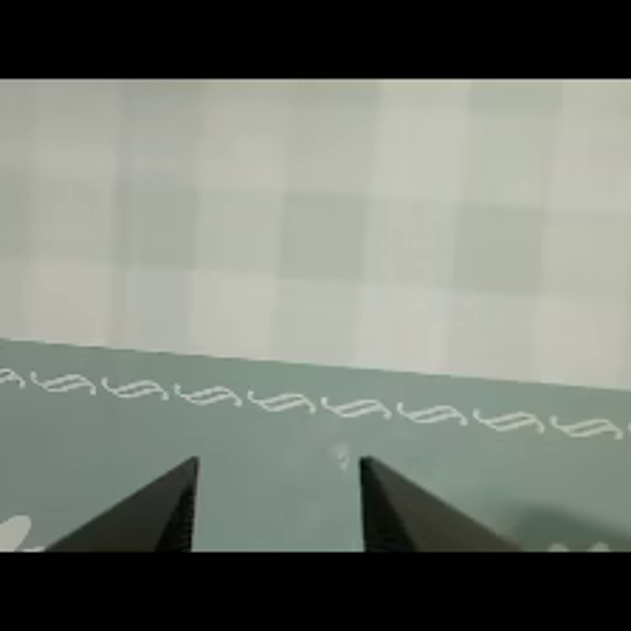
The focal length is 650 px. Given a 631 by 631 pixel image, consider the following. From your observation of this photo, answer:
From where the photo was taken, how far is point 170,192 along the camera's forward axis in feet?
1.023

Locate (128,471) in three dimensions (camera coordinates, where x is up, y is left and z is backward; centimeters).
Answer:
(-6.1, 7.3, -32.2)

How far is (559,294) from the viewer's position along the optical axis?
11.90 inches

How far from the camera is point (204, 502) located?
1.051 ft

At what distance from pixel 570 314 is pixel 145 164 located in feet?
0.701

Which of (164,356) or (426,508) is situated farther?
(164,356)

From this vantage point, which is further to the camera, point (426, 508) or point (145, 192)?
point (145, 192)

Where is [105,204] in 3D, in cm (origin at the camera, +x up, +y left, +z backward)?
(7.1, 8.2, -31.4)

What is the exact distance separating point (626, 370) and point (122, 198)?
25.2 cm

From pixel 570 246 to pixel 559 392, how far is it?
2.70 inches

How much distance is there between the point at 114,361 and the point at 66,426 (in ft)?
0.135

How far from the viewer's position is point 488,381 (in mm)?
306

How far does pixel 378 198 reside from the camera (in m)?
0.305

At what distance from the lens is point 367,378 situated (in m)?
0.310

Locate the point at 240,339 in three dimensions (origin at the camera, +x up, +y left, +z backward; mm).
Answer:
(5, 16, -314)

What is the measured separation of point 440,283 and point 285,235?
77 millimetres

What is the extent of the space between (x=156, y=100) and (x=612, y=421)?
0.864 ft

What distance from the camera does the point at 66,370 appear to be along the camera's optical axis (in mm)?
321

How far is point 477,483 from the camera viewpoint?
1.017 feet

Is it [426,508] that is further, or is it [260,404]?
[260,404]

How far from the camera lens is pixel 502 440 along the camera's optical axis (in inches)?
12.10
